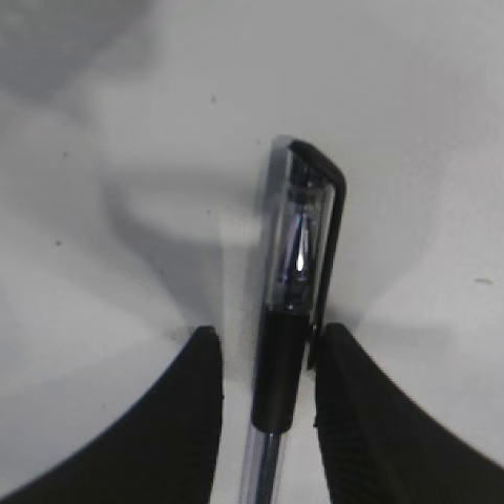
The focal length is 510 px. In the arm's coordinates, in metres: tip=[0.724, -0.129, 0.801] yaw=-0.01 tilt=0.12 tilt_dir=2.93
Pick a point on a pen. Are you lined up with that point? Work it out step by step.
Pen: pixel (289, 348)
Going straight down, the gripper lands at: (264, 339)
Gap right in the picture ≈ 0.006 m
Gap up in the picture ≈ 0.001 m
Picture right, in the arm's axes = (cos(yaw), sin(yaw)) = (cos(-0.01), sin(-0.01)) = (1.000, -0.010)
Picture up, in the arm's axes = (-sin(yaw), cos(yaw)) = (0.010, 1.000)
Move = gap right × picture right + gap up × picture up = 0.006 × (1.000, -0.010) + 0.001 × (0.010, 1.000) = (0.006, 0.001) m
Target = tip + move = (0.724, -0.129) + (0.006, 0.001) = (0.730, -0.128) m
Length of the move = √(0.006² + 0.001²) = 0.006 m
Lined up (within 0.02 m)? 0.006 < 0.02, so yes
